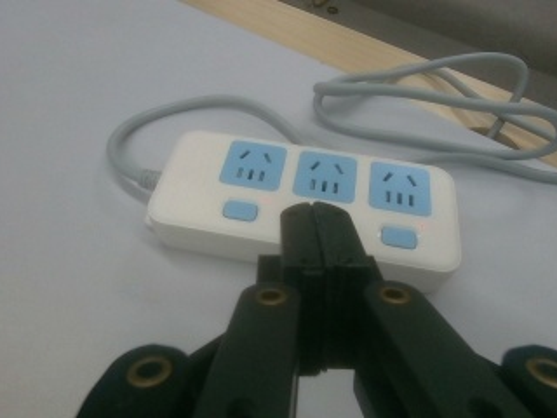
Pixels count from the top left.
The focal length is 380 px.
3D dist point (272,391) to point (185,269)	17.2 cm
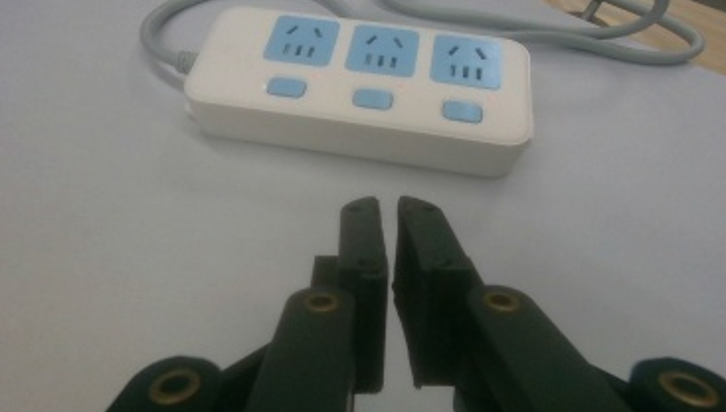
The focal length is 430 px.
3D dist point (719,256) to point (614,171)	5.8 cm
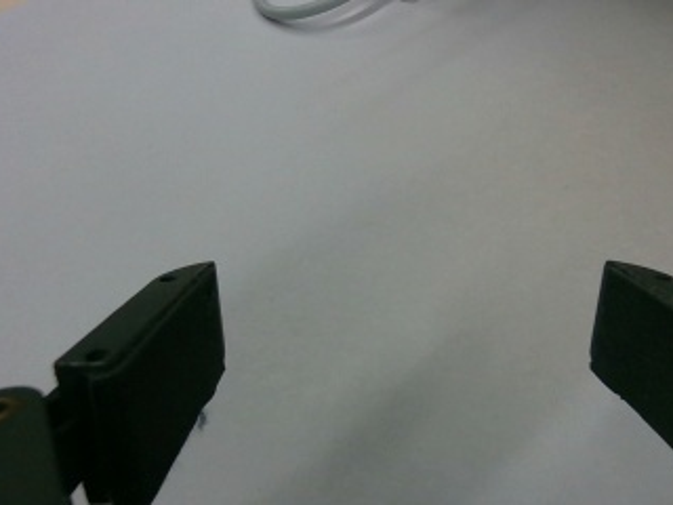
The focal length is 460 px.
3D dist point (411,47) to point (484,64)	4.3 cm
